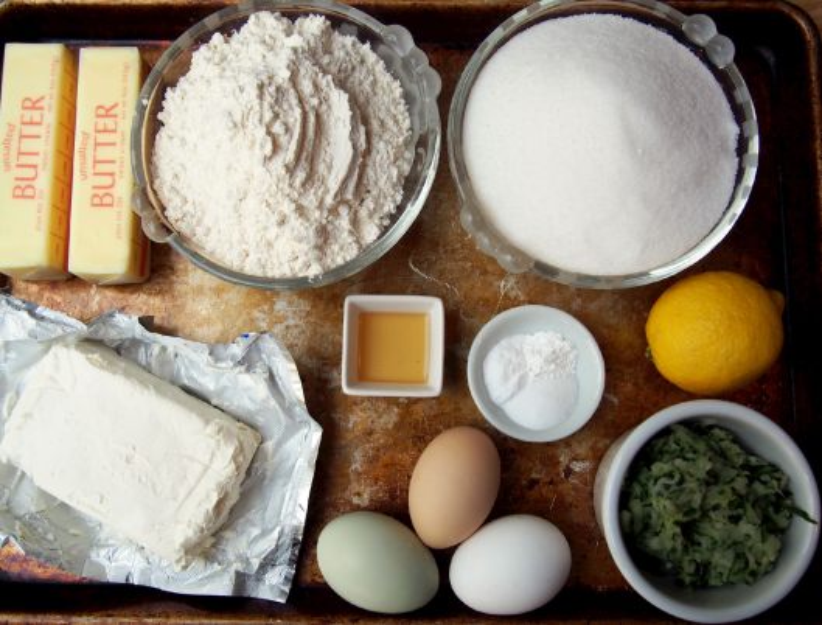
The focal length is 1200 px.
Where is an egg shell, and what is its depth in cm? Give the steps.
Location: (512, 565)
Edge pixels: (451, 586), (567, 546)
Apparent size = sqrt((567 - 451)^2 + (586 - 546)^2) = 123 px
True size ≈ 5.9 cm
Depth = focal length * true size / apparent size = 1200 * 5.9 / 123 = 57.6 cm
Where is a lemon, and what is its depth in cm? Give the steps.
Location: (715, 331)
Edge pixels: (650, 349), (780, 316)
Apparent size = sqrt((780 - 650)^2 + (349 - 316)^2) = 134 px
True size ≈ 6.5 cm
Depth = focal length * true size / apparent size = 1200 * 6.5 / 134 = 58.2 cm
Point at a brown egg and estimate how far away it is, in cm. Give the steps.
Location: (454, 487)
Edge pixels: (431, 546), (474, 428)
Apparent size = sqrt((474 - 431)^2 + (546 - 428)^2) = 126 px
True size ≈ 6.1 cm
Depth = focal length * true size / apparent size = 1200 * 6.1 / 126 = 58.1 cm
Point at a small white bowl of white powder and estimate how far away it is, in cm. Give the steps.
Location: (536, 373)
Edge pixels: (484, 327), (589, 418)
Apparent size = sqrt((589 - 484)^2 + (418 - 327)^2) = 139 px
True size ≈ 7.0 cm
Depth = focal length * true size / apparent size = 1200 * 7.0 / 139 = 60.4 cm
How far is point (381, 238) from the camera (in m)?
0.593
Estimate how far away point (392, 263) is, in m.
0.629
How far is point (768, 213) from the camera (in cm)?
63.2
